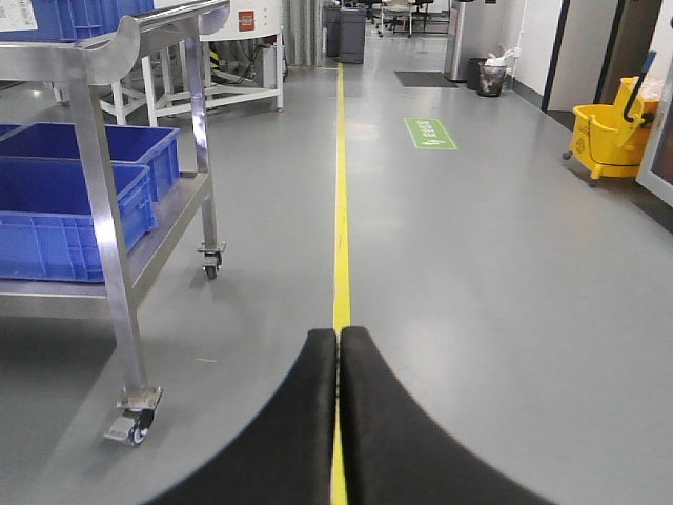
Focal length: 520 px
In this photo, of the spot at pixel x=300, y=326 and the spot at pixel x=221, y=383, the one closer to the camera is the spot at pixel x=221, y=383.
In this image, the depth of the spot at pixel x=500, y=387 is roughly 1.5 m.
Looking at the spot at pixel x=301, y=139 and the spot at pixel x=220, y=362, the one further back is the spot at pixel x=301, y=139.
